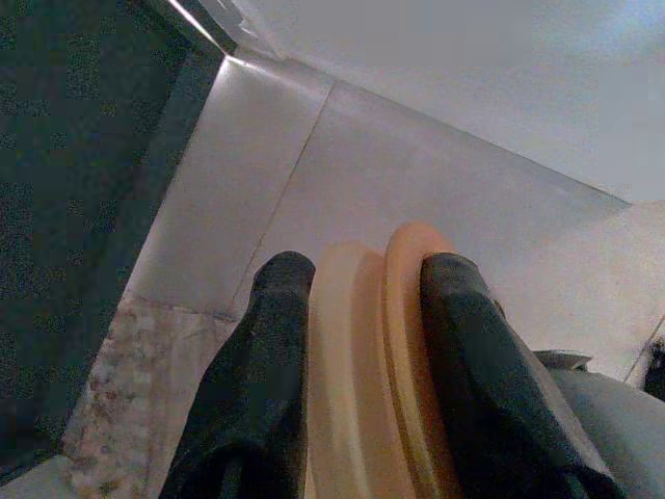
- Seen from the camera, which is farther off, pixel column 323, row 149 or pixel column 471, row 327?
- Pixel column 323, row 149 is further away.
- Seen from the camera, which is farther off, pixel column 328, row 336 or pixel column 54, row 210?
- Pixel column 54, row 210 is further away.
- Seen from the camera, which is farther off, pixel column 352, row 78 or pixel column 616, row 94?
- Pixel column 352, row 78 is further away.
